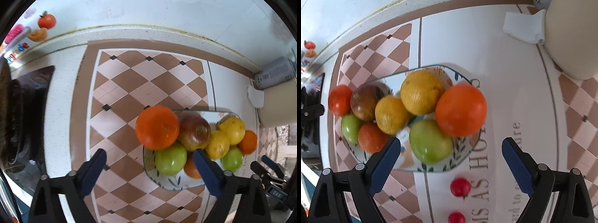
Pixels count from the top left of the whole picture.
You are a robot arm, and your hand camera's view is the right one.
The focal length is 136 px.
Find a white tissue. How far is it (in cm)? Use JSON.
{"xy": [524, 26], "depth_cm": 20.0}
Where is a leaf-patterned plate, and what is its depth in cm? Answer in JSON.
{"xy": [443, 168], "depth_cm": 17.2}
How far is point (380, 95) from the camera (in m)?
0.208
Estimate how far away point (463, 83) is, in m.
0.189
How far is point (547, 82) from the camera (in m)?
0.186
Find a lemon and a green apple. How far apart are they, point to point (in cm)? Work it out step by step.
Lemon: at (422, 92), depth ≈ 15.9 cm
Green apple: at (429, 141), depth ≈ 15.2 cm
Offset across the image ≈ 5.7 cm
Depth offset = 15.9 − 15.2 = 0.7 cm
Straight-line distance = √(offset across the image² + depth offset²) = √(5.7² + 0.7²) = 5.7 cm
